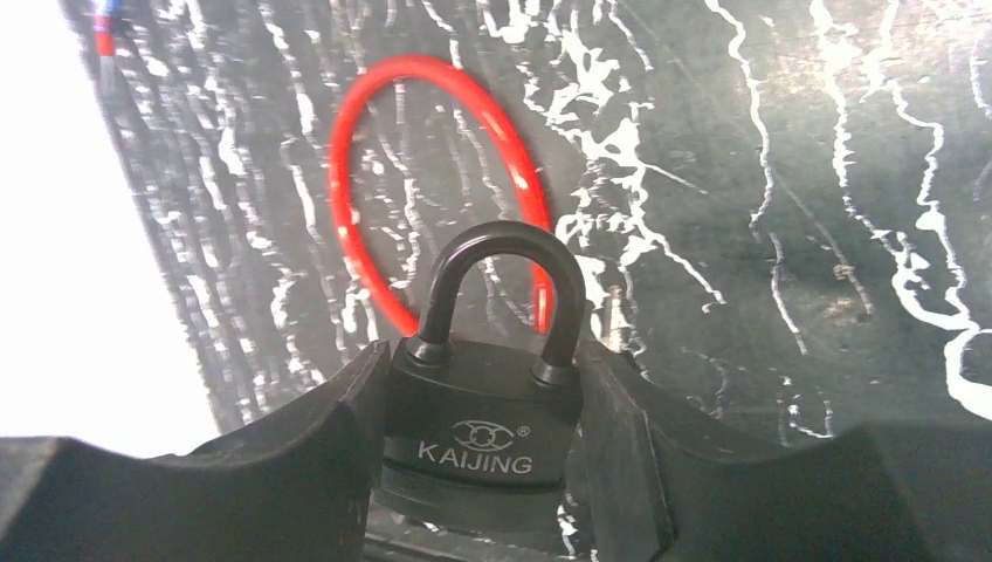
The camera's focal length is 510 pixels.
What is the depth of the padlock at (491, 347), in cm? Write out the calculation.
Physical span: about 8.5 cm
Opposite edges: (468, 530), (507, 221)
Span in the image = sqrt((507 - 468)^2 + (530 - 221)^2) = 311 px
Depth = focal length * physical span / span in the image = 510 * 8.5 / 311 = 13.9 cm
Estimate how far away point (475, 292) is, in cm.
31.9
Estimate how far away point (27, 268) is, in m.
0.574
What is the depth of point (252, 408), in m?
0.560
